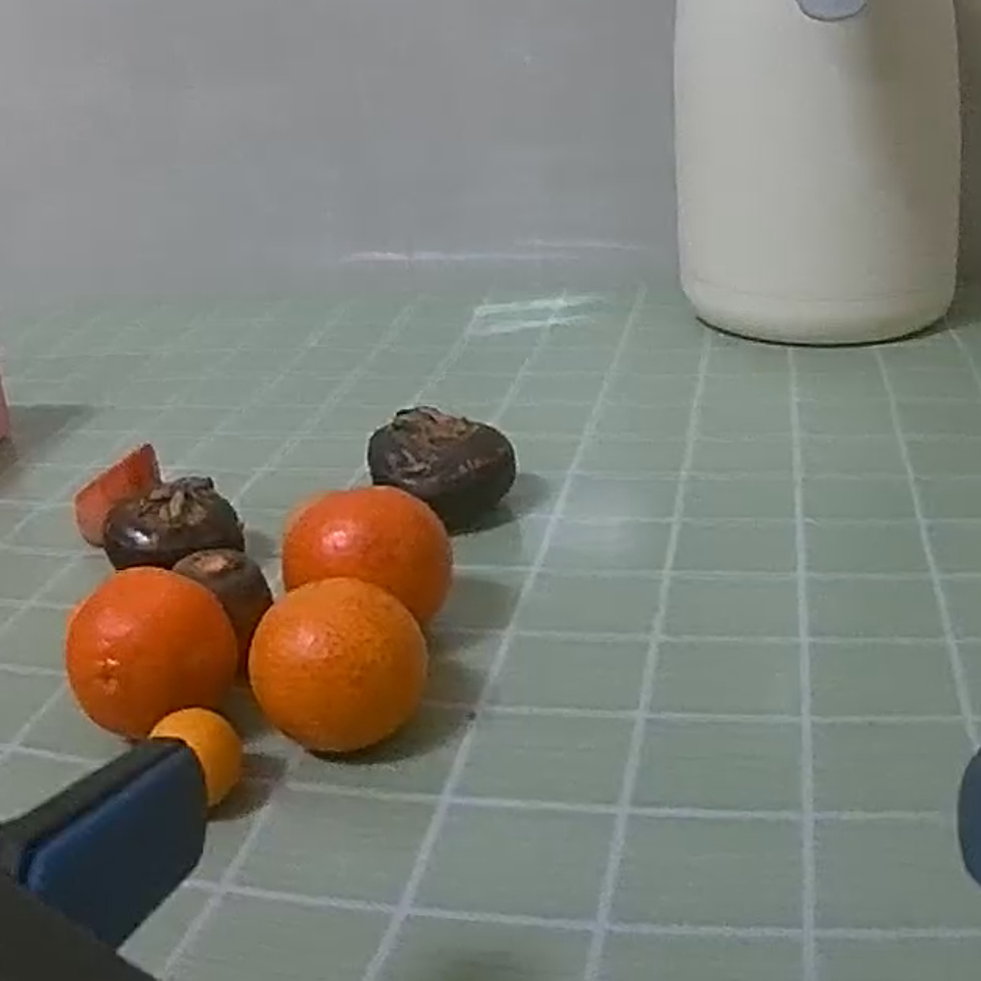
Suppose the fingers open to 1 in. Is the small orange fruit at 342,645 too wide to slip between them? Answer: yes
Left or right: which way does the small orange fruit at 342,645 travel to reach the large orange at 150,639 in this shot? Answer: left
